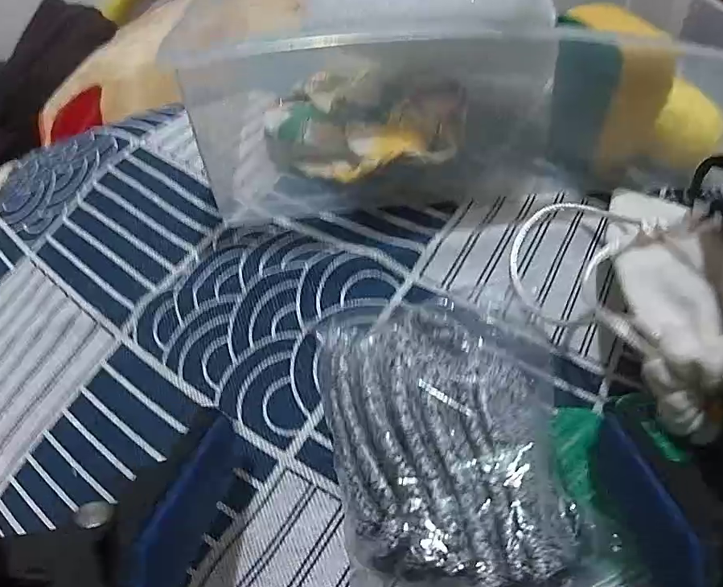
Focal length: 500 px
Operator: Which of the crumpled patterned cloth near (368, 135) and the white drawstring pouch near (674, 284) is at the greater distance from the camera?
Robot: the crumpled patterned cloth
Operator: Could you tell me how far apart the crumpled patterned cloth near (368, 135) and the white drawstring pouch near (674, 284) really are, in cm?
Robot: ~10.6cm
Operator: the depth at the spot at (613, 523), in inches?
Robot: ~4.1in
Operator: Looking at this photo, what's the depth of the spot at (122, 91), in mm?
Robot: ~455mm
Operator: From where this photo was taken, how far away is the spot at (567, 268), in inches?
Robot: ~6.7in
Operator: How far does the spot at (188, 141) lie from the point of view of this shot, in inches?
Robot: ~8.6in
